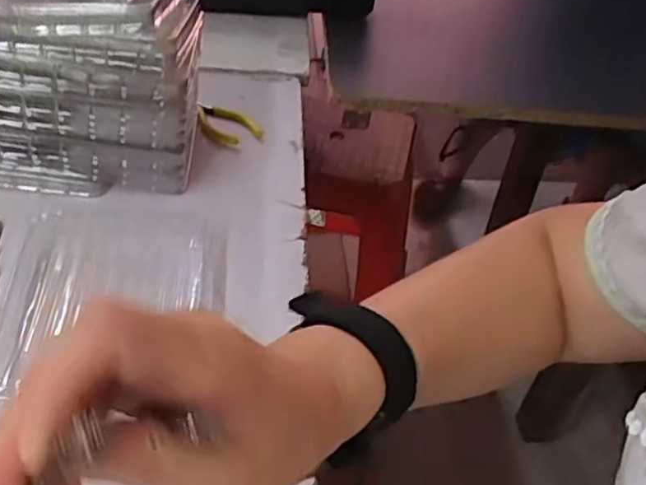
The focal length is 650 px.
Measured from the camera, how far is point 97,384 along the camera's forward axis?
175 mm

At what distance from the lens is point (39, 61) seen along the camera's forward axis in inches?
19.42

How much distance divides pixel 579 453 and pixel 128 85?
135.8cm

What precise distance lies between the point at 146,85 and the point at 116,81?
23 millimetres

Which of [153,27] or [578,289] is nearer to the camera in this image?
[578,289]

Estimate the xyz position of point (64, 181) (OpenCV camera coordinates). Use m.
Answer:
(-0.225, -0.053, 0.554)

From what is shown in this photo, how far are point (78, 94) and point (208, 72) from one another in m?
0.260

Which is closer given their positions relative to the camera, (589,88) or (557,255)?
(557,255)

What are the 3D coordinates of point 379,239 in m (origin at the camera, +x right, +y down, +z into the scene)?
(0.128, -0.007, 1.485)

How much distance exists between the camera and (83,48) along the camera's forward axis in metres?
0.491

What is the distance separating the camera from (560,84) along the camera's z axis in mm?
1489

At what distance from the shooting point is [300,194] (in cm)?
59.8

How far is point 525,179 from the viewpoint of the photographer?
5.382 feet

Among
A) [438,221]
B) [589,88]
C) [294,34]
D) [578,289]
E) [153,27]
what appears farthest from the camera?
[438,221]

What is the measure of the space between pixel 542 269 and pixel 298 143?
1.095 ft

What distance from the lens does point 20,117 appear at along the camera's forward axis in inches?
20.07

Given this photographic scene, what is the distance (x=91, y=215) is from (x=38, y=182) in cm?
8.7

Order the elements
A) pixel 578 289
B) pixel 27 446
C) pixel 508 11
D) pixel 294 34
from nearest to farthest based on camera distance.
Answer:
1. pixel 27 446
2. pixel 578 289
3. pixel 294 34
4. pixel 508 11

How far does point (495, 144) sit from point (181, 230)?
1411mm

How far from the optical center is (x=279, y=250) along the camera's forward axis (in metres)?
0.541

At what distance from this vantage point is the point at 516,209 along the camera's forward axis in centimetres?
168.4

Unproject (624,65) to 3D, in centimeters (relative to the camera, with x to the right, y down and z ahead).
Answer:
(66.4, -39.1, 148.1)

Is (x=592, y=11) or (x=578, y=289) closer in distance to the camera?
(x=578, y=289)
